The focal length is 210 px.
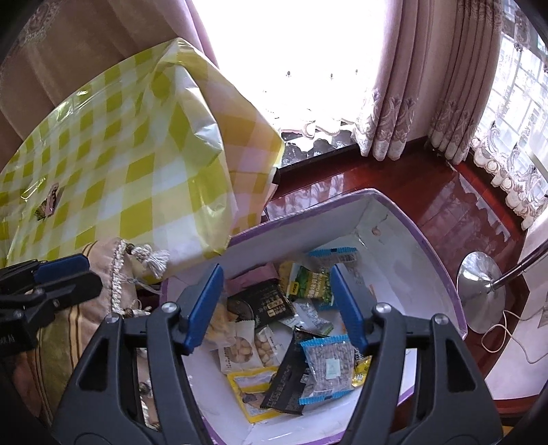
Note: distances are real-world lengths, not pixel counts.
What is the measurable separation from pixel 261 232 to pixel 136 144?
0.303 m

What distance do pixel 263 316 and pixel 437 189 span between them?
1.310 meters

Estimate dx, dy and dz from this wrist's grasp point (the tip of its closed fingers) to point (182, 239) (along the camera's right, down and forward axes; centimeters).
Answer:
(-9.8, -1.1, 7.4)

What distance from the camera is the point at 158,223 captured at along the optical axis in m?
0.218

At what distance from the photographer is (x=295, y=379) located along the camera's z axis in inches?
8.12

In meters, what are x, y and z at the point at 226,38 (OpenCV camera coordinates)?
(-0.178, -0.631, 0.544)

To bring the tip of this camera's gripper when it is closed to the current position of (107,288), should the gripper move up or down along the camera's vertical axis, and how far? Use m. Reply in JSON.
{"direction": "down", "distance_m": 0.027}

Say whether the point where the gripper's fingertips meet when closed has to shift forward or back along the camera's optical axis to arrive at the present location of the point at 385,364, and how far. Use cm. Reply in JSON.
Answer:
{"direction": "back", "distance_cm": 8.1}

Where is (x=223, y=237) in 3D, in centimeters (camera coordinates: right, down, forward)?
(-5.2, 2.2, 20.7)

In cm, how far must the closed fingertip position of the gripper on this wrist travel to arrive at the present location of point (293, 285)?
16.0

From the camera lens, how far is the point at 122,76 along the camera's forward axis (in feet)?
1.221

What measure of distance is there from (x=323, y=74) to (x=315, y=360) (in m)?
0.990

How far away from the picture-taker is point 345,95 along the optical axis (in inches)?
33.96

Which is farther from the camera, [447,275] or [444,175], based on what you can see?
[444,175]

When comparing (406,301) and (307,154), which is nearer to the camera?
(406,301)

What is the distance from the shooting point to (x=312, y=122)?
0.927 meters

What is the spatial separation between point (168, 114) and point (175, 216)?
0.540 ft

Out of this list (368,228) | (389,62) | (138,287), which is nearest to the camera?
(138,287)

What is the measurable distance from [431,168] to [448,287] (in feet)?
4.297

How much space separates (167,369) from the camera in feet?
0.168

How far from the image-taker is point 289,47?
0.645 meters

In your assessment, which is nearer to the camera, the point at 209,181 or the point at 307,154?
the point at 209,181

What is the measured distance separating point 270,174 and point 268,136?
89 mm

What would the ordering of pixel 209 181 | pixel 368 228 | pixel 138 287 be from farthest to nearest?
pixel 368 228, pixel 209 181, pixel 138 287

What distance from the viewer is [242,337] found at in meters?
0.239

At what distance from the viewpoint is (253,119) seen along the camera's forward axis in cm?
35.7

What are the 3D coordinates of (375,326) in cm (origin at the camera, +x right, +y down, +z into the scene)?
(3.9, 4.4, 6.9)
